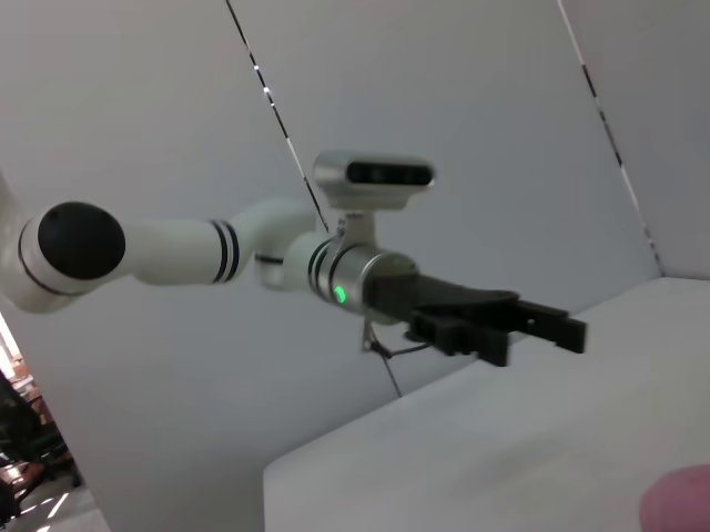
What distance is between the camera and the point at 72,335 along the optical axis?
815 mm

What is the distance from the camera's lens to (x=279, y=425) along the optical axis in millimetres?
874

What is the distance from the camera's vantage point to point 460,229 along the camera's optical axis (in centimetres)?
90.9

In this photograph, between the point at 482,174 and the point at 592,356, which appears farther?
the point at 482,174

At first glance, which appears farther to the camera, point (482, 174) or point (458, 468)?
point (482, 174)

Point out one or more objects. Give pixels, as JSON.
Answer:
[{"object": "peach", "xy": [679, 504]}]

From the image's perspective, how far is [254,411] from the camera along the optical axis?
866 mm

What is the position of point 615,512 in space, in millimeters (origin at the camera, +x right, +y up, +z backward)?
(173, -169, -466)

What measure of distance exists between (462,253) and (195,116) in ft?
1.272

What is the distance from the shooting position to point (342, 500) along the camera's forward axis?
0.665 meters

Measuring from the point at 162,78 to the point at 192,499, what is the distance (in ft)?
1.729

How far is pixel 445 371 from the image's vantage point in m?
0.923

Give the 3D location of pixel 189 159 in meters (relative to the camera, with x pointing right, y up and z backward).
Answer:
(-0.215, 0.135, -0.837)

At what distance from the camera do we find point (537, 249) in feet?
3.034

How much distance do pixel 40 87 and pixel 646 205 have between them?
2.556 feet

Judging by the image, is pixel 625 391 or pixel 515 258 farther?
pixel 515 258

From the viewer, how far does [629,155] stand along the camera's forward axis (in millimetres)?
898

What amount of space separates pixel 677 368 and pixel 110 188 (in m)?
0.659
